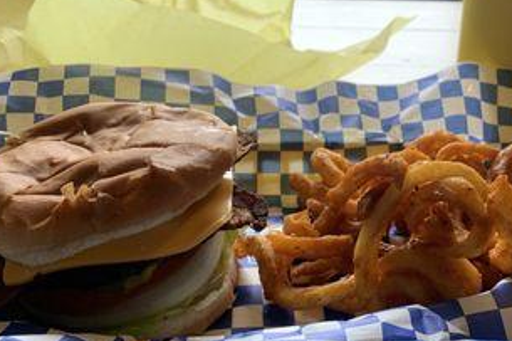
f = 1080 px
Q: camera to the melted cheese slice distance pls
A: 477 mm
